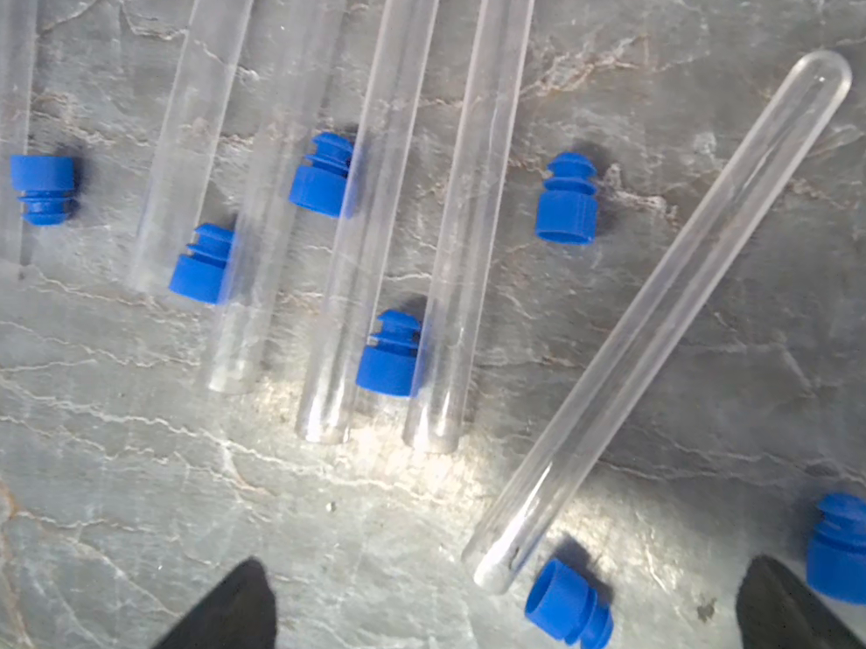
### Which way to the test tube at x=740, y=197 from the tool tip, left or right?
right

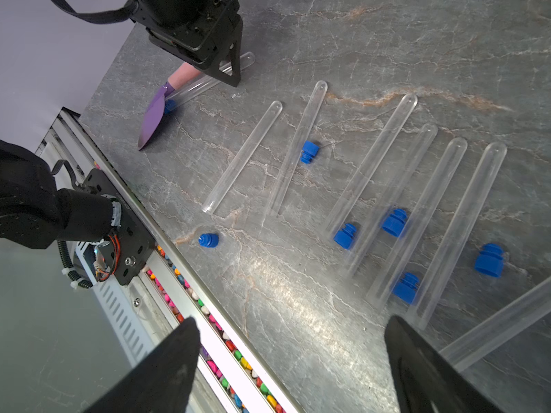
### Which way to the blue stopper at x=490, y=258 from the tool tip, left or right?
right

